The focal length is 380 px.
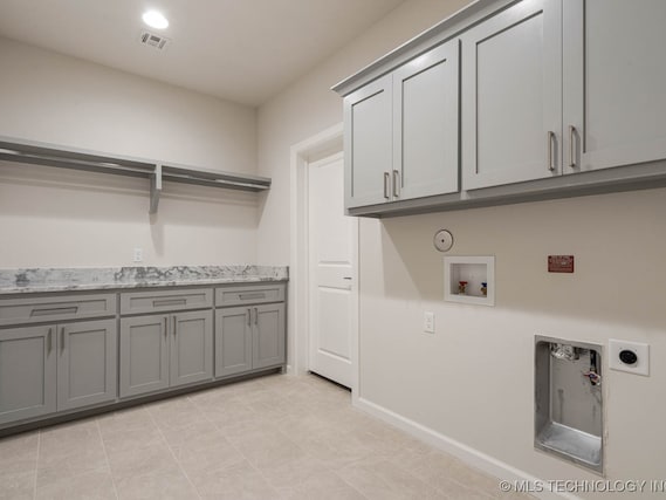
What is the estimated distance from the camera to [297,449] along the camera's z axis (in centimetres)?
222

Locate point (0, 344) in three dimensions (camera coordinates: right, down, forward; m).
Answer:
(-2.03, 0.58, 2.36)

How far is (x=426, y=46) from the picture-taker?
1927 millimetres

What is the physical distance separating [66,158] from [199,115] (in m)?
1.28

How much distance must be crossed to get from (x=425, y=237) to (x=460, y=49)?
101 cm

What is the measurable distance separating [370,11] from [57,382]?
10.6 feet

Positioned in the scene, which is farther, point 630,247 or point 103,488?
point 103,488

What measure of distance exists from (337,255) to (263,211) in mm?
1143

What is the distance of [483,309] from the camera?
2.00 metres

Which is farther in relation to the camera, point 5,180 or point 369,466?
point 5,180

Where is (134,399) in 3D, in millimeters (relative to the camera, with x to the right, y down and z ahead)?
(-1479, 1113, 2862)

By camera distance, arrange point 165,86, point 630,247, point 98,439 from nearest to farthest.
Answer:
point 630,247, point 98,439, point 165,86

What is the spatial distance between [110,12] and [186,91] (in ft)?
3.71

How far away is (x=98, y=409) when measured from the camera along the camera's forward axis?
274cm

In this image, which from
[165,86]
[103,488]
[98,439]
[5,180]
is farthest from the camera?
[165,86]

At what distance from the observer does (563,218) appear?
169cm

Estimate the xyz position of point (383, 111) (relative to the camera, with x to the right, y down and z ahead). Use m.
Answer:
(0.29, -0.79, 2.17)

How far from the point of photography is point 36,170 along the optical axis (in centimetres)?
299

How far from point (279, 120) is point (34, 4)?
1.94m

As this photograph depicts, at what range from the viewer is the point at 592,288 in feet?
5.23

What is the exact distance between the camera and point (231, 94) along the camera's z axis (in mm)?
3843

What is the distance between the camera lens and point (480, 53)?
1696 mm

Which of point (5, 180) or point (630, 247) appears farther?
point (5, 180)
